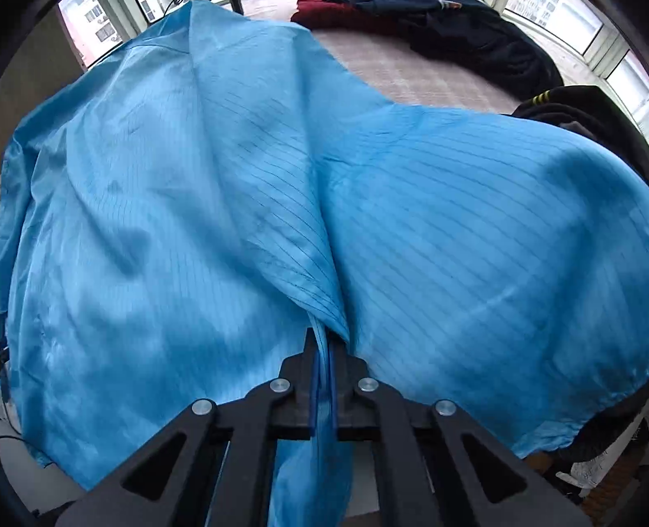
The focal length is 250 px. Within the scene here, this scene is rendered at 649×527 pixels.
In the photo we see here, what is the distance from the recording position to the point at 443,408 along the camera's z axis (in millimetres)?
62

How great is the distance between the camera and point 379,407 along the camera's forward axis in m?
0.07

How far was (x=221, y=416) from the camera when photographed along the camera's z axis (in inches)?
2.42

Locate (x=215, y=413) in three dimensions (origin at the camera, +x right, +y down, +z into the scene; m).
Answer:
(-0.033, 0.045, 0.061)

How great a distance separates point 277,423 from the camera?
62 mm

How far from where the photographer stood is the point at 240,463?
0.04 m

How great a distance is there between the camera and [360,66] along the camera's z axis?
23.5cm

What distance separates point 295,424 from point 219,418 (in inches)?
0.92

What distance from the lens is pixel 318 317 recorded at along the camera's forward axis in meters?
0.10

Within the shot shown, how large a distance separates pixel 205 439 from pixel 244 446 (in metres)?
0.01

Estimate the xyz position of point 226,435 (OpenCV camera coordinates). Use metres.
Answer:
(-0.030, 0.052, 0.058)

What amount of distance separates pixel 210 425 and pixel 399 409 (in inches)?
2.19

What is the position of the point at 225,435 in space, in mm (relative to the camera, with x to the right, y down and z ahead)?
(-30, 52, 58)

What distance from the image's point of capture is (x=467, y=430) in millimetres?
51

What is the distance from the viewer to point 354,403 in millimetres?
71
